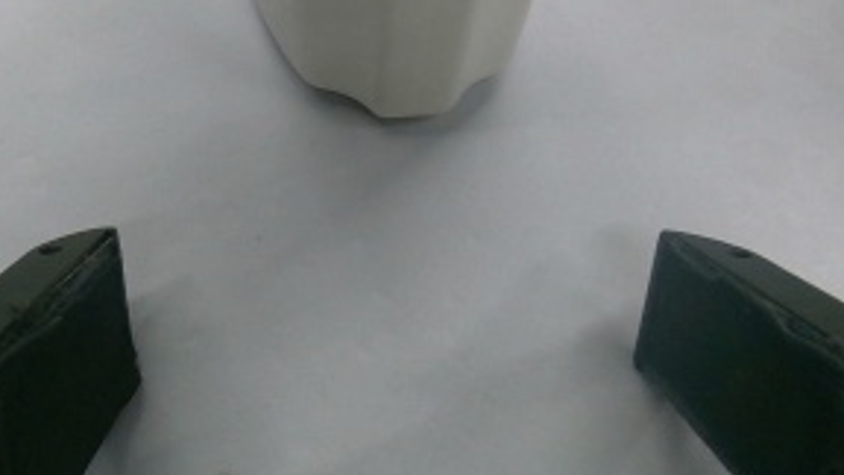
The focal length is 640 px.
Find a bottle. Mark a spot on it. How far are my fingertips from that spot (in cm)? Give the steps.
Where the fingertips would meet: pixel (402, 287), depth ≈ 11.2 cm
Bottle: pixel (391, 1), depth ≈ 9.7 cm
Forward = object depth - fingertip depth = 9.7 - 11.2 = -1.5 cm
Right of the fingertips ≈ -0.3 cm
Down from the fingertips ≈ -4.4 cm
Total distance = √(forward² + right² + down²) = √((-1.5)² + (-0.3)² + (-4.4)²) = 4.7 cm
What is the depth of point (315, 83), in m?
0.120
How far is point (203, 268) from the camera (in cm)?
10.8
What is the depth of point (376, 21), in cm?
10.0
